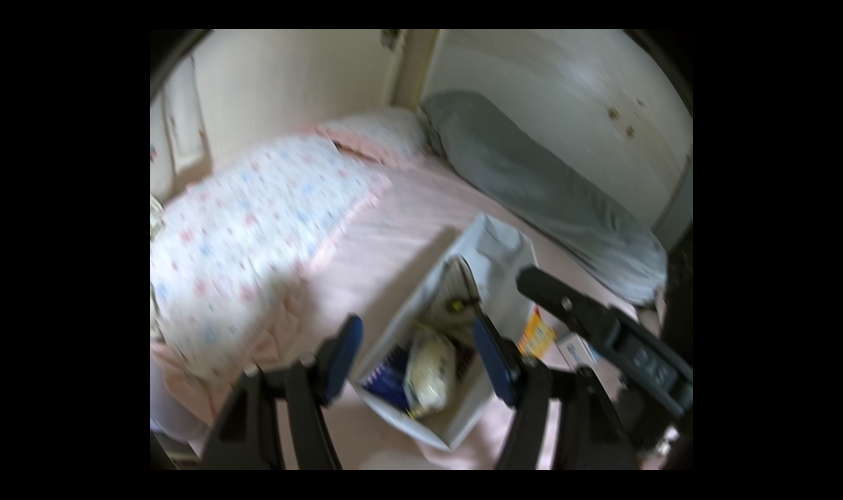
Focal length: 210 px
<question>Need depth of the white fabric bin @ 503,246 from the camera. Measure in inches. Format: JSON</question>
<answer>{"estimate_in": 14.4}</answer>
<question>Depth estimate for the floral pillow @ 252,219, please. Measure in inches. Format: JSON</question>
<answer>{"estimate_in": 10.3}</answer>
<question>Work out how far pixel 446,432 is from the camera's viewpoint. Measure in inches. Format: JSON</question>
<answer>{"estimate_in": 5.4}</answer>
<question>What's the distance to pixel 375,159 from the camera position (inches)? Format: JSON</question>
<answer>{"estimate_in": 23.9}</answer>
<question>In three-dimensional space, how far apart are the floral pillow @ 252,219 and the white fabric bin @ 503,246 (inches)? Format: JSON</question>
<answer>{"estimate_in": 17.6}</answer>
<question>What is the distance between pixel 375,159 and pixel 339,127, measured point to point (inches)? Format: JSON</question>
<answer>{"estimate_in": 7.2}</answer>
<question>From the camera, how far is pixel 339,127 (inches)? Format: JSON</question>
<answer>{"estimate_in": 22.1}</answer>
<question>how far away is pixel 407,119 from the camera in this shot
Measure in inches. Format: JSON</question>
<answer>{"estimate_in": 28.8}</answer>
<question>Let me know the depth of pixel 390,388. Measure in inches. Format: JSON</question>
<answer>{"estimate_in": 7.8}</answer>
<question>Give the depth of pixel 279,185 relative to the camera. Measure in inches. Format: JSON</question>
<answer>{"estimate_in": 12.5}</answer>
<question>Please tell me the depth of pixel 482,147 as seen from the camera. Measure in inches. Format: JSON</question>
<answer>{"estimate_in": 22.8}</answer>
